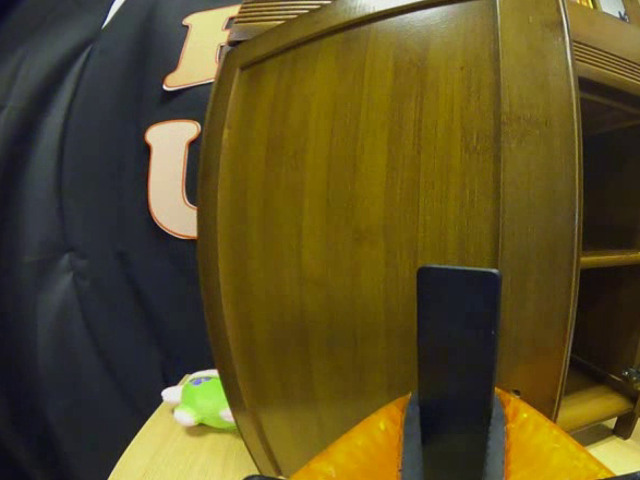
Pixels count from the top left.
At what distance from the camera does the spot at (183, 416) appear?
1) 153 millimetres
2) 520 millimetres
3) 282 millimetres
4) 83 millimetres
2
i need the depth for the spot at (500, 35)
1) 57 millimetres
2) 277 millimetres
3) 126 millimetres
3
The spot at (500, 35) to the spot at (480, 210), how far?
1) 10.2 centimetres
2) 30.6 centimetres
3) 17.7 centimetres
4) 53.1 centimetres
1
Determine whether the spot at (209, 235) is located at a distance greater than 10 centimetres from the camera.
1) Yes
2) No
1
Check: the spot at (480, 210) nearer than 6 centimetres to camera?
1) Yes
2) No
2
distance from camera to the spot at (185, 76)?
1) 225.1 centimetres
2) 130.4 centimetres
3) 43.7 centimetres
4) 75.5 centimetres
4
